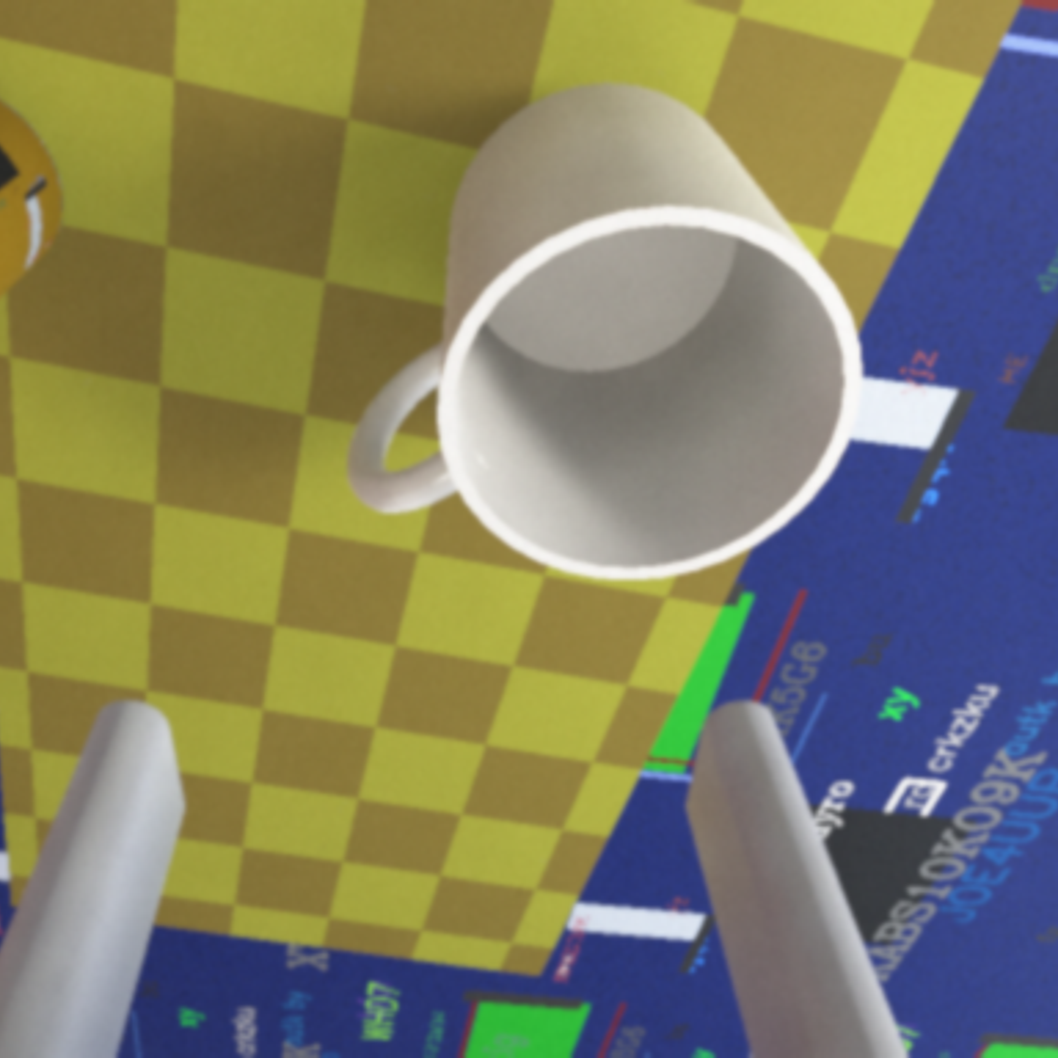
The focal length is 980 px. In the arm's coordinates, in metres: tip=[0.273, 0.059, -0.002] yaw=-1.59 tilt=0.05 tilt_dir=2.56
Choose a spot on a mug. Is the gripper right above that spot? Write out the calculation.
Mug: pixel (621, 348)
Where the gripper would land: (452, 392)
Offset right in the image ≈ 0.049 m
Offset up in the image ≈ -0.036 m (measured in the arm's xy plane; from this camera angle, the point appears above the landing spot)
Image right, in the arm's axes = (cos(yaw), sin(yaw)) = (cos(-1.59), sin(-1.59)) = (-0.019, -1.000)
Image up, in the arm's axes = (-sin(yaw), cos(yaw)) = (1.000, -0.019)
Move = offset right × image right + offset up × image up = 0.049 × (-0.019, -1.000) + (-0.036) × (1.000, -0.019) = (-0.037, -0.048) m
Goal = tip + move = (0.273, 0.059) + (-0.037, -0.048) = (0.236, 0.011) m
Length of the move = √((-0.037)² + (-0.048)²) = 0.061 m
Lined up (within 0.02 m)? 0.061 ≥ 0.02, so no
